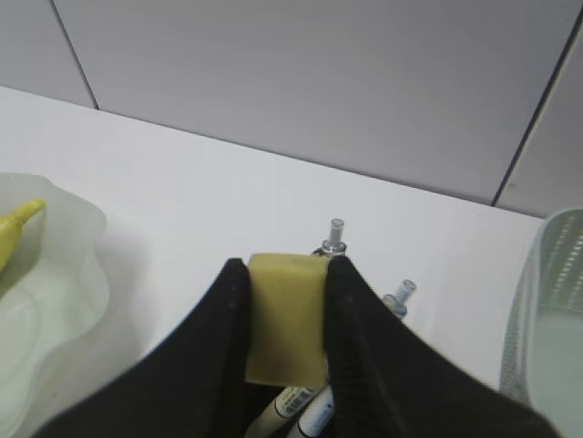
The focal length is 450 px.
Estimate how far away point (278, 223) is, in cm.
34.0
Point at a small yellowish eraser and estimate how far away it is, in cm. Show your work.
Position in the image: (286, 356)
Endpoints: (286, 385), (288, 254)
Size in pixels = sqrt((288 - 286)^2 + (385 - 254)^2) = 131 px
Physical size: about 3.1 cm
Distance = focal length * physical size / size in pixels = 450 * 3.1 / 131 = 10.6 cm
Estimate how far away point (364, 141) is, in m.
0.384
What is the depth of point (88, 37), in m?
0.424
